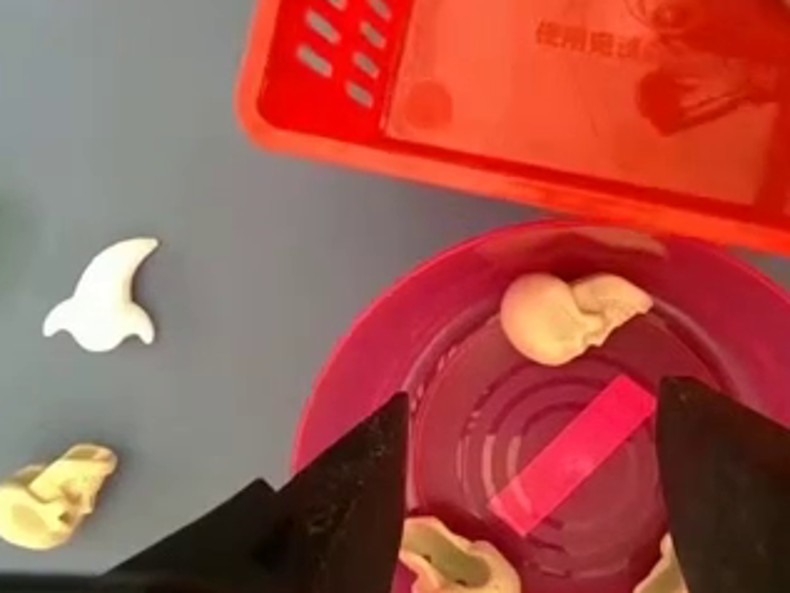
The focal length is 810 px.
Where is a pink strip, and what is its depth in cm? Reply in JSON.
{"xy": [621, 404], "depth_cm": 19.8}
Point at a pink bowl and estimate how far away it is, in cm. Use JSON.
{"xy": [726, 332], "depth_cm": 18.5}
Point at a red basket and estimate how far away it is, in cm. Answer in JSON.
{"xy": [534, 46], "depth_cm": 19.9}
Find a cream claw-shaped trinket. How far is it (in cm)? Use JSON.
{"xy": [467, 579], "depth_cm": 19.1}
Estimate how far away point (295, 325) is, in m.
0.21
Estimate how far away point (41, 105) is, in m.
0.22
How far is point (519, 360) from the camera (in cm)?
20.1
